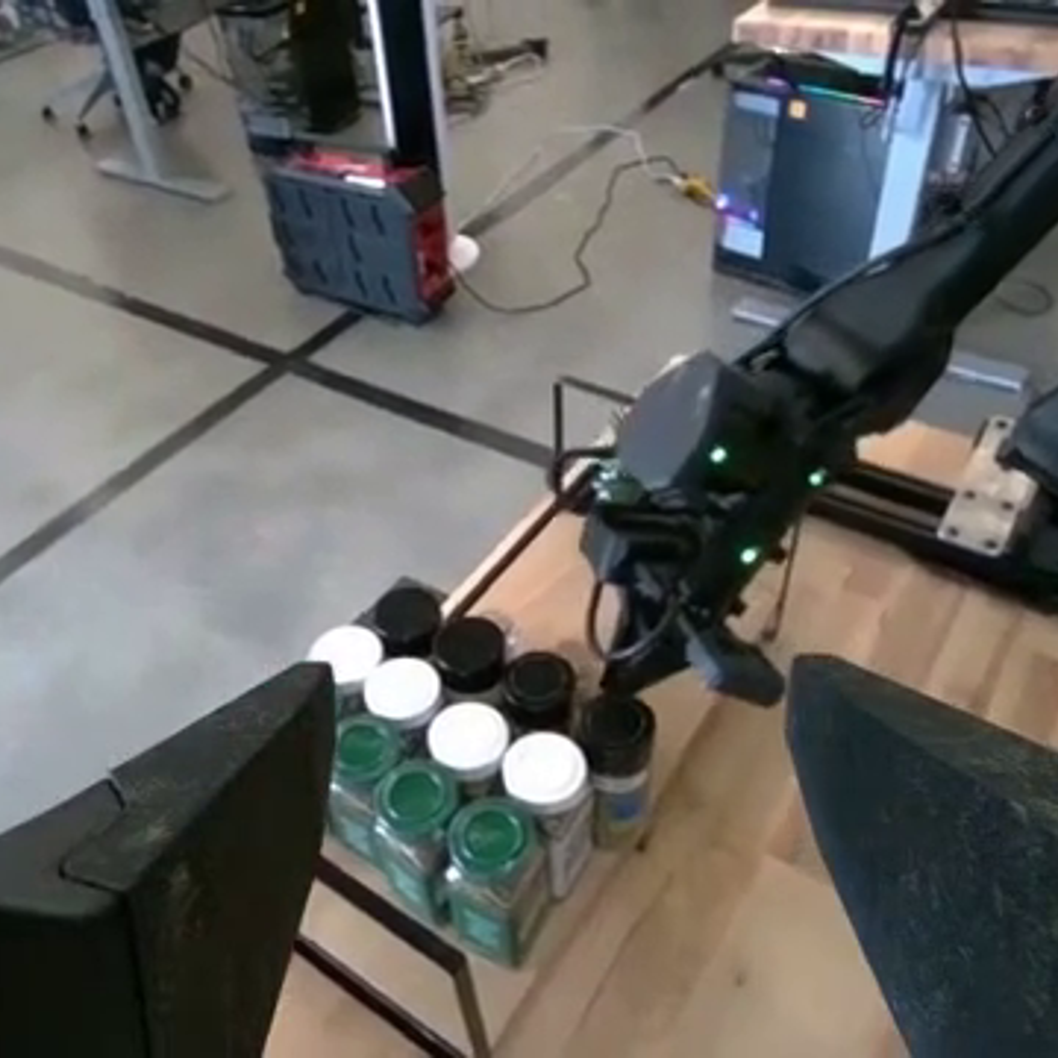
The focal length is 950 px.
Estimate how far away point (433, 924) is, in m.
0.558
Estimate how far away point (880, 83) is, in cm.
222.4
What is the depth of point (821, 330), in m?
0.526
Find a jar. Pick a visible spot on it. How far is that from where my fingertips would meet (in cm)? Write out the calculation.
Where the fingertips would meet: at (553, 703), depth ≈ 11.0 cm
Jar: at (495, 877), depth ≈ 47.3 cm
Forward = object depth − fingertip depth = 47.3 − 11.0 = 36.3 cm
Right of the fingertips ≈ 0.5 cm
Down from the fingertips ≈ 15.0 cm
Total distance = √(forward² + right² + down²) = √(36.3² + 0.5² + 15.0²) = 39.3 cm
